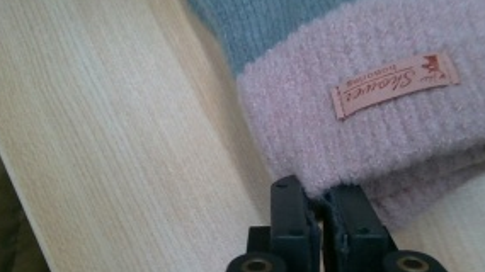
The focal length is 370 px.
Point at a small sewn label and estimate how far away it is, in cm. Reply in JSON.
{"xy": [393, 84], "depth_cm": 10.0}
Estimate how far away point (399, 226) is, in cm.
11.8
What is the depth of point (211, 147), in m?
0.14
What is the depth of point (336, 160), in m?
0.09
